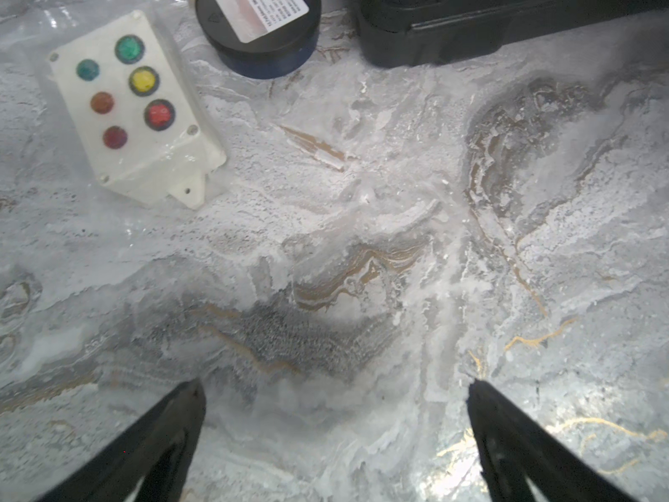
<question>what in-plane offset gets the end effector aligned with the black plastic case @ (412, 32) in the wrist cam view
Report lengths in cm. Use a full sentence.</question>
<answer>To line the gripper up with the black plastic case, it should move 4.3 cm to the right and 11.3 cm up.</answer>
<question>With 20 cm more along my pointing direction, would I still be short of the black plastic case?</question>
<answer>no</answer>
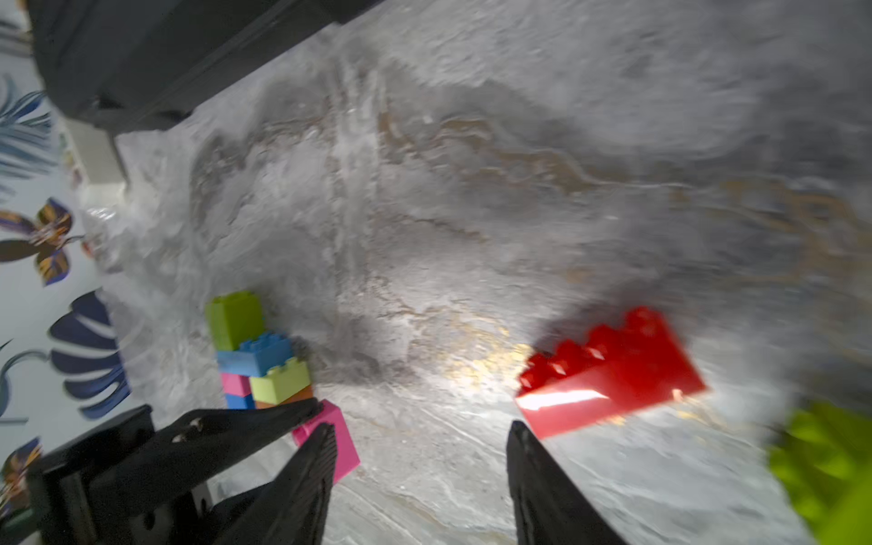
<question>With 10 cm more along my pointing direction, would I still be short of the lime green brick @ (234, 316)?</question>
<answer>yes</answer>
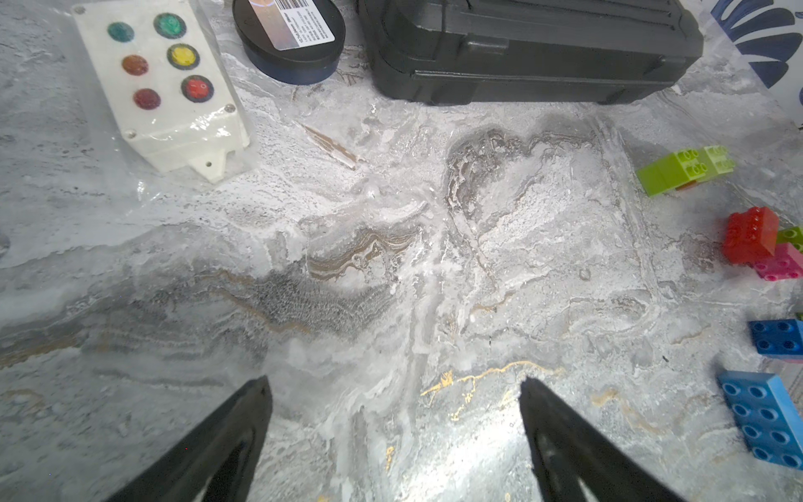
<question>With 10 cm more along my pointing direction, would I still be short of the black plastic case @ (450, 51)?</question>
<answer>yes</answer>
